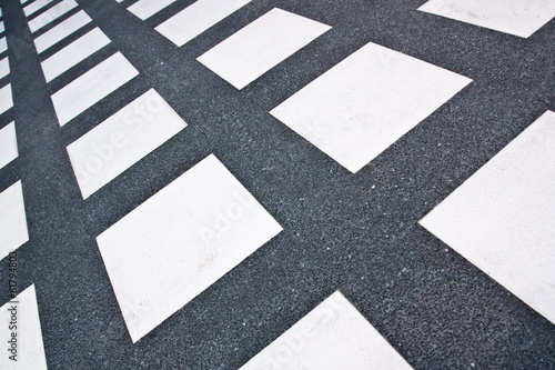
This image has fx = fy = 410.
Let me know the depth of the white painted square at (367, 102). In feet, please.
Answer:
4.4 ft
